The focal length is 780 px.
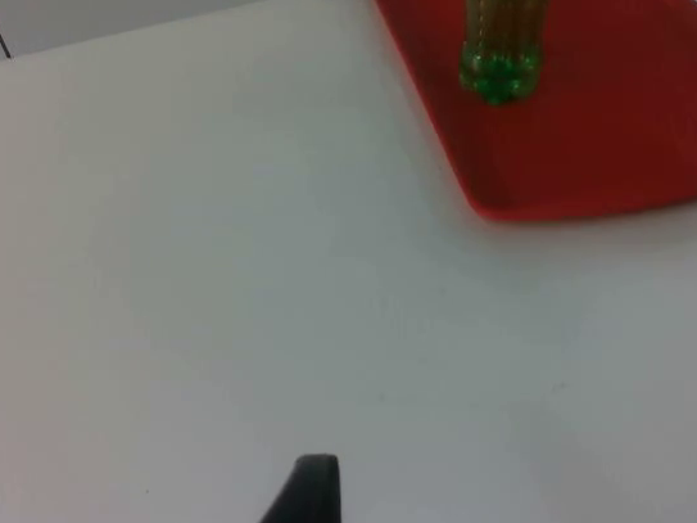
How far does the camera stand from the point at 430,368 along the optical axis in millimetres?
467

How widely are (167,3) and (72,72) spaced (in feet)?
0.349

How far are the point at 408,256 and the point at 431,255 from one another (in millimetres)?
15

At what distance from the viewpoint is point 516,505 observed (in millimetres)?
407

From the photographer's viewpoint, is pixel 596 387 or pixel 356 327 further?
pixel 356 327

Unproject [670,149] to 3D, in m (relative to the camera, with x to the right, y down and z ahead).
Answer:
(0.234, -0.081, 0.575)

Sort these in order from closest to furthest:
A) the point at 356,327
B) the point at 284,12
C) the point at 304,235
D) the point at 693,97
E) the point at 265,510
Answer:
the point at 265,510 < the point at 356,327 < the point at 304,235 < the point at 693,97 < the point at 284,12

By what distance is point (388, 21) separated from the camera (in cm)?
68.6

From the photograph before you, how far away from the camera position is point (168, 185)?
0.590 meters

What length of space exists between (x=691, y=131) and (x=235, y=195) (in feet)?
1.112

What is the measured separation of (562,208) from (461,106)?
0.456 ft

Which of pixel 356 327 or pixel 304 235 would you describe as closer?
pixel 356 327

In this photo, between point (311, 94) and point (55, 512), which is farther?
point (311, 94)

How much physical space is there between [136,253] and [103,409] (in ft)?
0.405

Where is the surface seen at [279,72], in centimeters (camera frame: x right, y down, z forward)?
(-5.9, -16.0, 67.6)

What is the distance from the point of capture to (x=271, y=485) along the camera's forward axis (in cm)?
42.4

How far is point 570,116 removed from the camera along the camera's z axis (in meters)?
0.607

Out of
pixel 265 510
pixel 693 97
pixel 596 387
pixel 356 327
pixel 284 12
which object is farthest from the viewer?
pixel 284 12

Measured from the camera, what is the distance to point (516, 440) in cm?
43.2

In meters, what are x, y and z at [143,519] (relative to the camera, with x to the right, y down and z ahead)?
(-0.109, 0.137, 0.416)

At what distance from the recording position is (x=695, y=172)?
0.558m

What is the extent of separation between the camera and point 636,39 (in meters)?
0.668

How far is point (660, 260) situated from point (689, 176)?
0.082 metres
